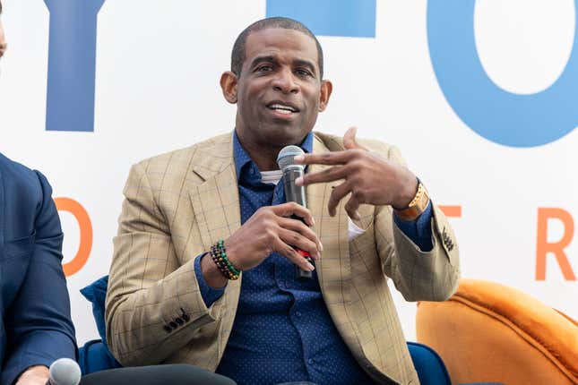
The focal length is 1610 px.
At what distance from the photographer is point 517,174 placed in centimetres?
664

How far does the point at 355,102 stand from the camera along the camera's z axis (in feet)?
21.1

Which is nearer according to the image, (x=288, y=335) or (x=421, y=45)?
(x=288, y=335)

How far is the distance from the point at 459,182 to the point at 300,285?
78.8 inches

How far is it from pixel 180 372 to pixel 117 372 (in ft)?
0.38

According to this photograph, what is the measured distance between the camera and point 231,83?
5312 millimetres

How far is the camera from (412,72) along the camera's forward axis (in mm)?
6508

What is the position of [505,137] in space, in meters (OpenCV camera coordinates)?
(0.89, -0.23, 6.63)

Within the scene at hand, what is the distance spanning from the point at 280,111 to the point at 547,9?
2205 millimetres

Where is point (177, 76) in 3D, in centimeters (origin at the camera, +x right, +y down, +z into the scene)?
(-43, -45, 626)

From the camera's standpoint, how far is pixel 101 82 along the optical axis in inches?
242

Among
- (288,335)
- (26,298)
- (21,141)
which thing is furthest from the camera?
(21,141)

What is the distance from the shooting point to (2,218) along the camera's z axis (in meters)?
3.58

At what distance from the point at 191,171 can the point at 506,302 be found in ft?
3.69

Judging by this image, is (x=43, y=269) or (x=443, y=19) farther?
(x=443, y=19)

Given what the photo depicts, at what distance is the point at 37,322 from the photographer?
11.9 feet

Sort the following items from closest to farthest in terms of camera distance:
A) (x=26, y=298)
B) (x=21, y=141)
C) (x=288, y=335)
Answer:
1. (x=26, y=298)
2. (x=288, y=335)
3. (x=21, y=141)

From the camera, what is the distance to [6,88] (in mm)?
6047

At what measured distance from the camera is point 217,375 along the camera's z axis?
2.97 m

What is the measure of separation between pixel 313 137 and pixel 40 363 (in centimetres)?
193

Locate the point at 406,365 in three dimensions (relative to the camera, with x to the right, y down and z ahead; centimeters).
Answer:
(35, 52, 480)

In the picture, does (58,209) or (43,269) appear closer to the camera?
(43,269)

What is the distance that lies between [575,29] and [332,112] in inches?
44.6
